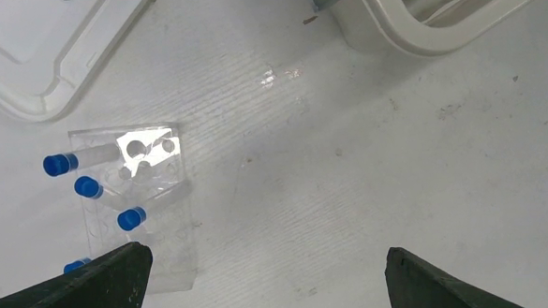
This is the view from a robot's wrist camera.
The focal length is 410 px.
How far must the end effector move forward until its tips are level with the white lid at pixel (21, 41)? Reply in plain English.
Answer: 212mm or so.
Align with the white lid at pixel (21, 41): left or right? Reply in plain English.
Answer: I'm going with left.
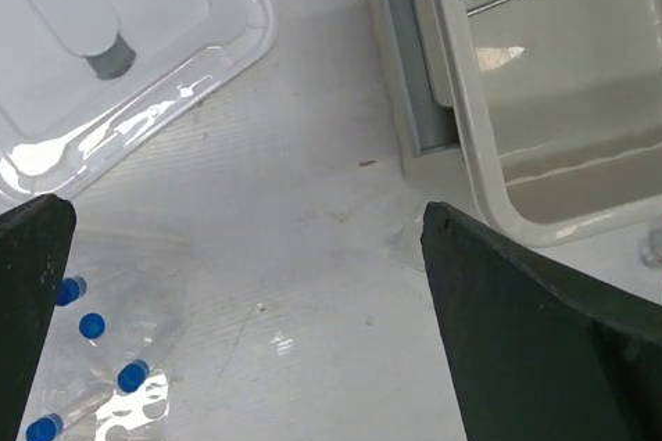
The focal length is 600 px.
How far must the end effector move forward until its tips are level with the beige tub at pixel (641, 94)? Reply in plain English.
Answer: 248mm or so.
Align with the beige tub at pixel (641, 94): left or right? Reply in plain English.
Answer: I'm going with right.
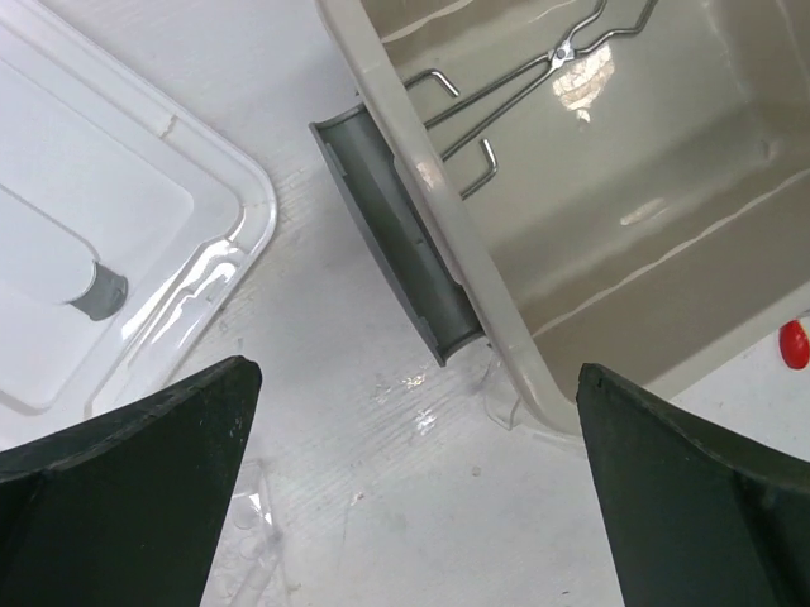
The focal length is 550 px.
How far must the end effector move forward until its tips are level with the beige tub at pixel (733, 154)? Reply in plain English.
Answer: 244mm or so.
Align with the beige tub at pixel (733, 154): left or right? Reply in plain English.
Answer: I'm going with right.
